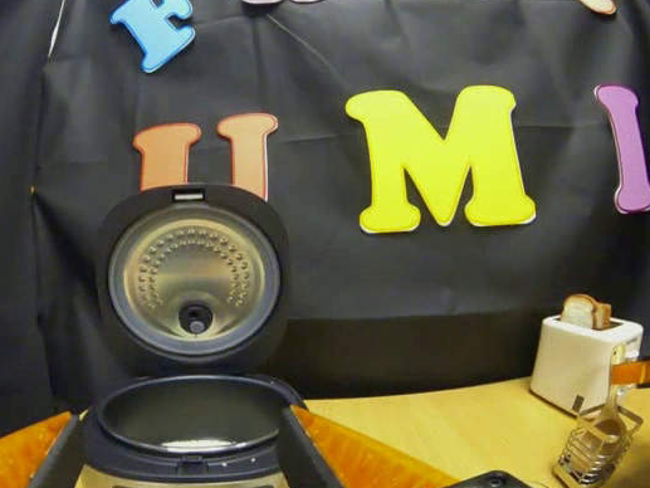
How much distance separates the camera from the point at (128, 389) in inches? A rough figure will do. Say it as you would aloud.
Fourteen inches.

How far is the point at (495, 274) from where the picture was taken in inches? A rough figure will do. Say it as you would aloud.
Twenty-seven inches.

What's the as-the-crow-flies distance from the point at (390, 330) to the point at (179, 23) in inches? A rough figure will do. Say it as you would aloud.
Thirty-six inches.

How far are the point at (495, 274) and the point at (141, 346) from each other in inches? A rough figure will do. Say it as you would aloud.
Twenty-four inches.

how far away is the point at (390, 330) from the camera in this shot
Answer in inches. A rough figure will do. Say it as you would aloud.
Twenty-eight inches.

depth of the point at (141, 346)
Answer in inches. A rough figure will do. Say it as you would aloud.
Sixteen inches.

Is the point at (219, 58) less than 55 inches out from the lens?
Yep.

